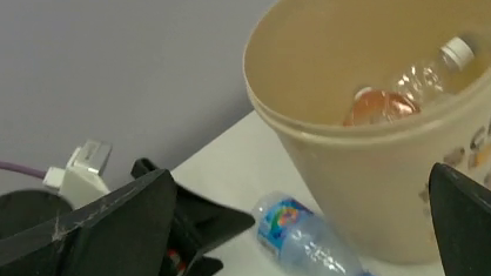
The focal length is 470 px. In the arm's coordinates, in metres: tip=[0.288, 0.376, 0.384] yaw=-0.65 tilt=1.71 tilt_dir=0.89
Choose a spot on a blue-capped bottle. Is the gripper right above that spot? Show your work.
Blue-capped bottle: pixel (308, 249)
Going straight down, the gripper lands: below the picture
Gap right in the picture: about -0.092 m
Gap up in the picture: about 0.177 m
Picture right, in the arm's axes = (cos(yaw), sin(yaw)) = (cos(-0.65), sin(-0.65)) = (0.796, -0.605)
Picture up, in the arm's axes = (-sin(yaw), cos(yaw)) = (0.605, 0.796)
Move = gap right * picture right + gap up * picture up = -0.092 * (0.796, -0.605) + 0.177 * (0.605, 0.796) = (0.034, 0.197) m
Goal = tip + move = (0.288, 0.376) + (0.034, 0.197) = (0.322, 0.573) m
Length of the move = sqrt(0.034^2 + 0.197^2) = 0.200 m
Lined up (within 0.02 m)? 0.200 >= 0.02, so no
